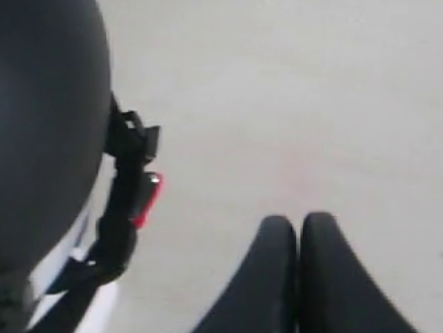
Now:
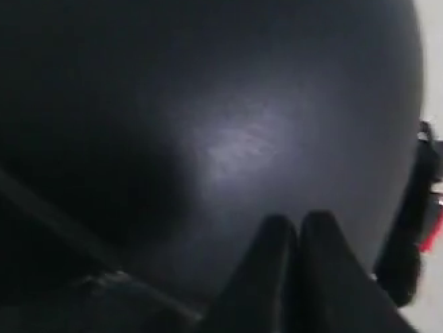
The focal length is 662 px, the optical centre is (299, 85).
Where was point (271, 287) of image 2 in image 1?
on the gripper
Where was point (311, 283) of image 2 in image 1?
on the gripper
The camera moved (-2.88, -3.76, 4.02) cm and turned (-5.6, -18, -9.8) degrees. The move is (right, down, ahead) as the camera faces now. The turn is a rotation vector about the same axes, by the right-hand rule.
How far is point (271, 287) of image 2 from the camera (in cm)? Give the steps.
In image 1: it moves with the camera, so can't triangulate
Estimated depth ≈ 8.9 cm
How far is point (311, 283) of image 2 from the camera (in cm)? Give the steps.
In image 1: it moves with the camera, so can't triangulate
Estimated depth ≈ 9.2 cm
